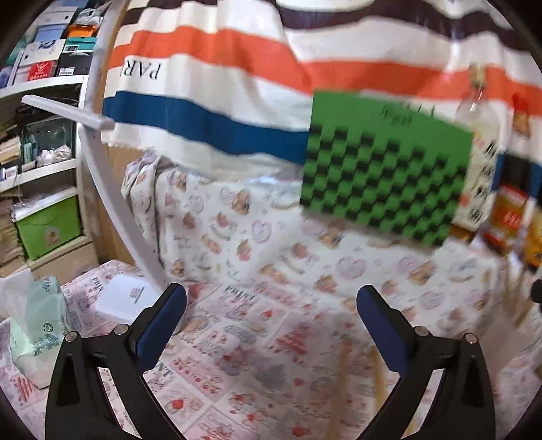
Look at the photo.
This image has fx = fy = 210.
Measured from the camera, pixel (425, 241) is 17.4 centimeters away.
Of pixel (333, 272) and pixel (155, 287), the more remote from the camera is pixel (333, 272).
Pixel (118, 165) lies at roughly 78.6 centimeters from the camera.
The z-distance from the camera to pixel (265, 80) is 23.4 centimeters.
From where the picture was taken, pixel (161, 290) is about 20.9 centimeters away.
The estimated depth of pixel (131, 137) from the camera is 31.0 centimeters.
